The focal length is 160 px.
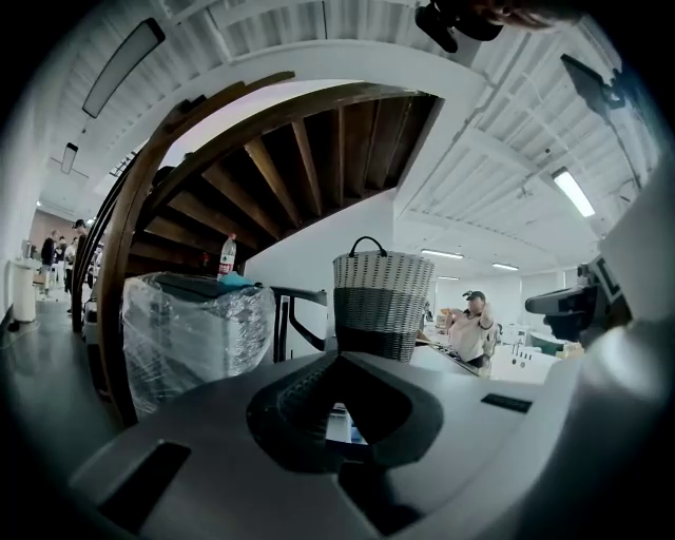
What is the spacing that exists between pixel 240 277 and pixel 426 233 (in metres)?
3.35

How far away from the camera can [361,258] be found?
580 millimetres

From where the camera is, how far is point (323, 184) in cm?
142.8

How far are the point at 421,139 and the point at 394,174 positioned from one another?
2.092 ft

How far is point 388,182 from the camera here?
1.87 metres

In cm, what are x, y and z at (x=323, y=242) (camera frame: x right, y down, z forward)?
(-15.4, -34.5, 184.9)

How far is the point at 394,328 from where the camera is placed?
531mm

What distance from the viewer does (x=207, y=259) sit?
116.9cm

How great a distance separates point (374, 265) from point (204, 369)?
0.69 metres

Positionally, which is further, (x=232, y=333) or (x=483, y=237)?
(x=483, y=237)

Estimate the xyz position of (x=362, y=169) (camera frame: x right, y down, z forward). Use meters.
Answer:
(0.247, -0.974, 1.355)

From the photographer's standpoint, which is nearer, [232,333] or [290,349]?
[232,333]

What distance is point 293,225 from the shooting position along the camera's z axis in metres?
1.77

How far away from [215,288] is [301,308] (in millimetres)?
837

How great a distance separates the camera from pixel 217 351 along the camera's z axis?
42.1 cm

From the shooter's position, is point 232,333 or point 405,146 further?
point 405,146

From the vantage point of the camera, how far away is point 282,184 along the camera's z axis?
3.843ft

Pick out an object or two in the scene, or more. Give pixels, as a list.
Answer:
- drawer [344, 425]
